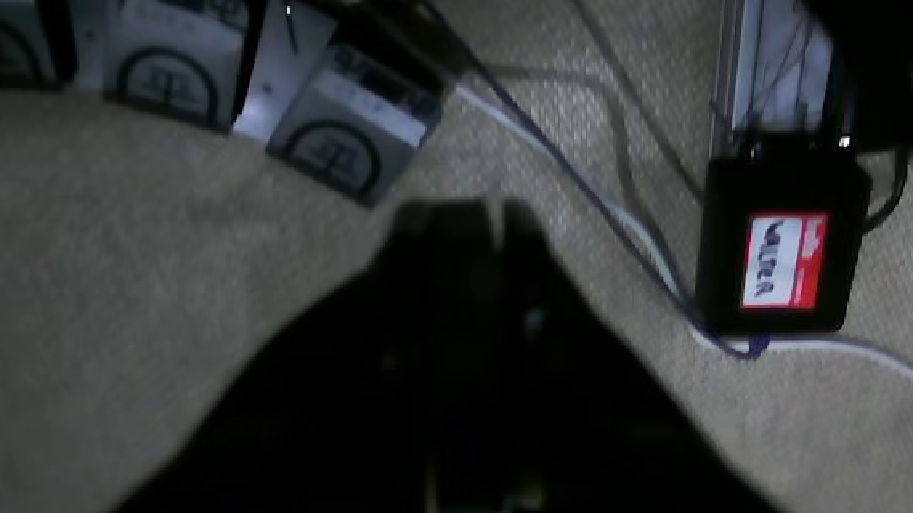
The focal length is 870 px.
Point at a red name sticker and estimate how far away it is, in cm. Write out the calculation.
Position in the image: (782, 265)
Endpoints: (779, 307), (790, 213)
Span in the image = √((790 − 779)² + (307 − 213)²) = 95 px
Physical span ≈ 6.7 cm
Distance from the camera = focal length × physical span / span in the image = 870 × 6.7 / 95 = 61.4 cm
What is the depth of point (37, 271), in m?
0.697
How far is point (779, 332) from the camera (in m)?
0.615
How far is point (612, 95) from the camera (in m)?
0.628
